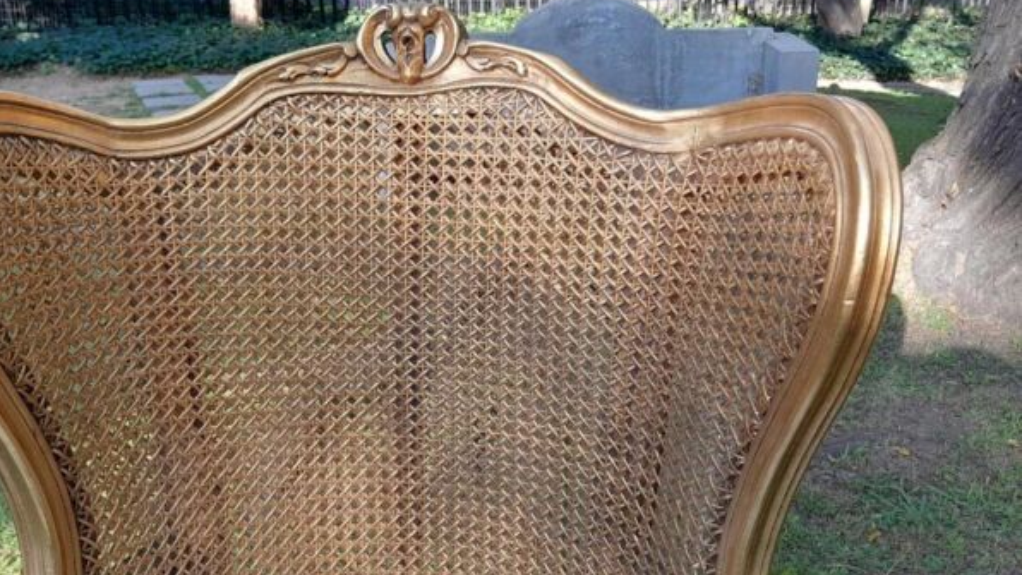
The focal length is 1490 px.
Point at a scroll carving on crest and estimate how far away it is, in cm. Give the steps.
Pixel: (407, 48)
Edges: (276, 72), (522, 57)
Size in the image = sqrt((522 - 276)**2 + (72 - 57)**2) = 246 px
Actual size ~ 20.8 cm
Depth = focal length * actual size / size in the image = 1490 * 20.8 / 246 = 126.0 cm
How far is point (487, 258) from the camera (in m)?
1.32
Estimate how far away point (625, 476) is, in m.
1.30
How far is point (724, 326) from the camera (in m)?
1.18
